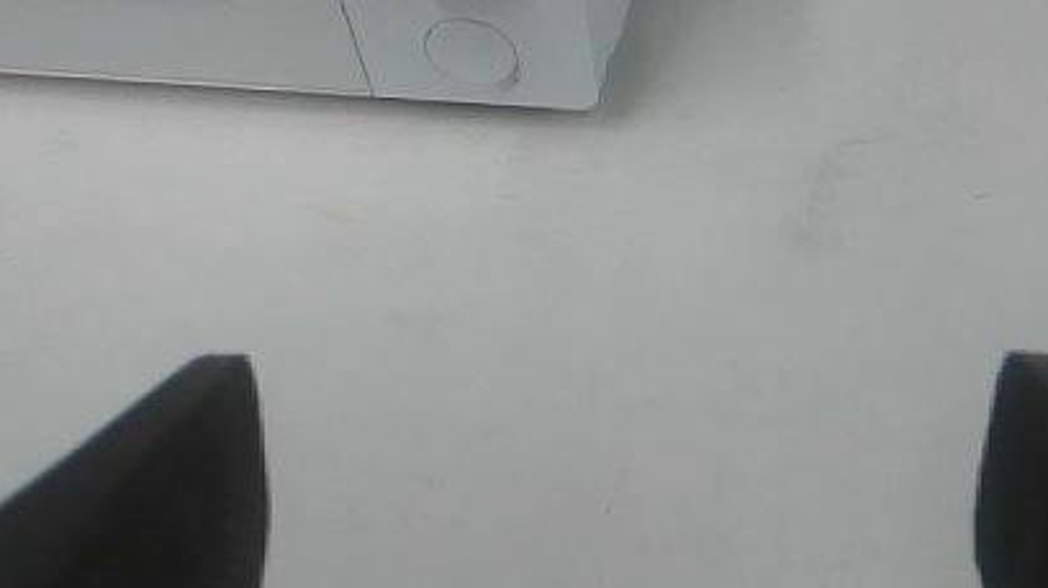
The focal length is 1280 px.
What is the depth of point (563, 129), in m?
0.516
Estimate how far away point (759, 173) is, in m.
0.491
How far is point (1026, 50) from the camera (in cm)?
52.2
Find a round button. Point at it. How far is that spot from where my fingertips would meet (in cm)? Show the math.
Where the fingertips would meet: pixel (616, 449), depth ≈ 12.0 cm
Round button: pixel (473, 50), depth ≈ 48.5 cm
Forward = object depth - fingertip depth = 48.5 - 12.0 = 36.5 cm
Right of the fingertips ≈ -5.3 cm
Down from the fingertips ≈ -5.6 cm
Total distance = √(forward² + right² + down²) = √(36.5² + (-5.3)² + (-5.6)²) = 37.3 cm
